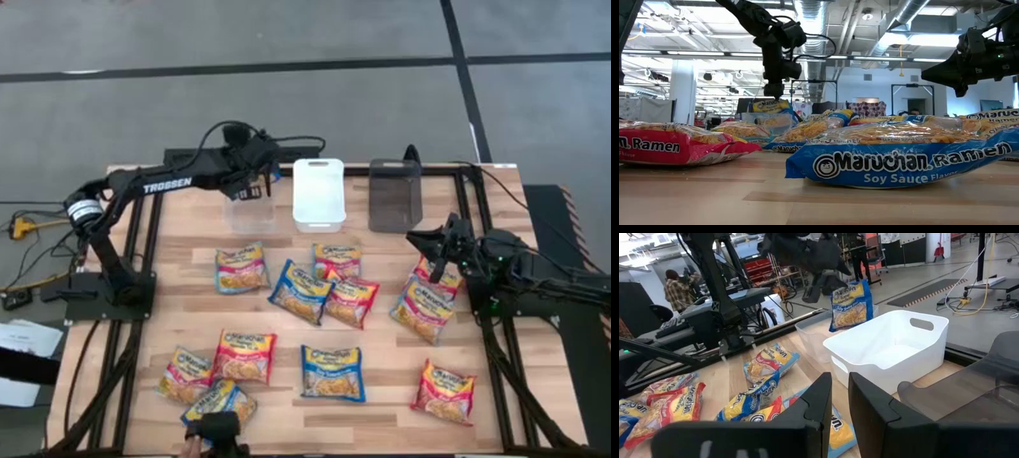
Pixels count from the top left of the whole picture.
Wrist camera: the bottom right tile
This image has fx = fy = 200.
> Can you tell how far the blue-and-yellow Maruchan packet near 849,304 is from the camera?
[A] 53 cm [B] 104 cm [C] 202 cm
A
> What distance is the point at 649,336 from the camera at?
[A] 116 cm [B] 67 cm [C] 345 cm [D] 200 cm
A
> Distance of the point at 693,402 from camera < 30 cm?
[A] Yes [B] No
B
> Which of the two, the point at 640,379 or the point at 828,358, is further from the camera?
[A] the point at 828,358 [B] the point at 640,379
B
